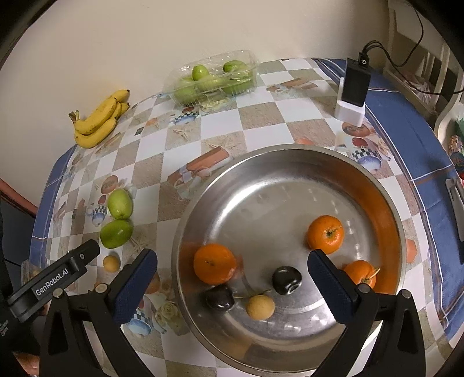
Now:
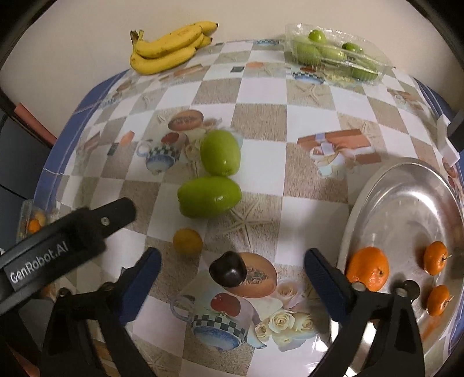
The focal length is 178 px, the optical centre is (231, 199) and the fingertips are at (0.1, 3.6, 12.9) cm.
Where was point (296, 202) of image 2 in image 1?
[165, 224]
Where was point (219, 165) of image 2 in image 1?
[115, 213]
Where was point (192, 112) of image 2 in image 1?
[112, 177]
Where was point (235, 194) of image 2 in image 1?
[127, 228]
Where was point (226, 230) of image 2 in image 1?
[130, 252]
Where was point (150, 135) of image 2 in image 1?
[92, 200]
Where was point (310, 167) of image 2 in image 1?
[173, 196]
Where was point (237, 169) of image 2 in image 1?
[131, 212]
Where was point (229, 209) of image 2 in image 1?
[130, 239]
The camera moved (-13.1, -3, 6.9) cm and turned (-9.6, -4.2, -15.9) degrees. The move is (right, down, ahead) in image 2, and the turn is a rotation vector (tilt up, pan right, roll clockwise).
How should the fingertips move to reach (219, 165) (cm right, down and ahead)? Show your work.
In image 1: (115, 213)
Lens distortion: too large to triangulate
Estimated depth ~ 15.3 cm
Right of the camera = (x - centre x) * depth / focal length = (219 - 231) * 15.3 / 178 = -1.0 cm
Down from the camera = (y - centre y) * depth / focal length = (165 - 199) * 15.3 / 178 = -2.9 cm
From the fingertips = (right, down, depth) - fingertips = (-1.0, -2.9, 15.3) - (0.1, 3.6, 12.9) = (-1.1, -6.5, 2.4) cm
Between the fingers? no
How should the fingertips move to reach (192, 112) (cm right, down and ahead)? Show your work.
In image 1: (112, 177)
Lens distortion: too large to triangulate
Estimated depth ~ 22.3 cm
Right of the camera ~ -5.4 cm
Down from the camera ~ -12.1 cm
From the fingertips = (right, down, depth) - fingertips = (-5.4, -12.1, 22.3) - (0.1, 3.6, 12.9) = (-5.5, -15.7, 9.4) cm
Between the fingers? no
